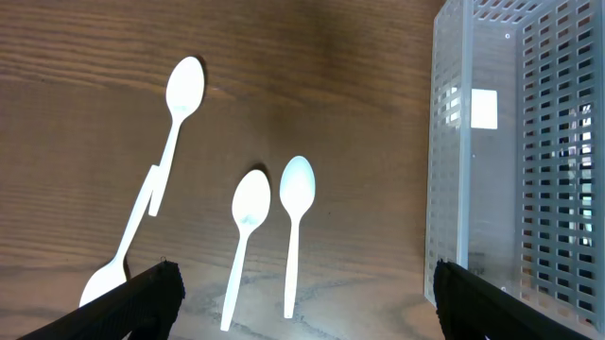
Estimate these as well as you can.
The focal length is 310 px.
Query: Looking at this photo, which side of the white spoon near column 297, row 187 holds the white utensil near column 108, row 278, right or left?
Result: left
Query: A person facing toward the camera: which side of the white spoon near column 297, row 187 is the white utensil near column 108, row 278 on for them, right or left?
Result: right
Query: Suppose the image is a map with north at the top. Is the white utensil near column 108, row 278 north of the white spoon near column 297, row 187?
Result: no
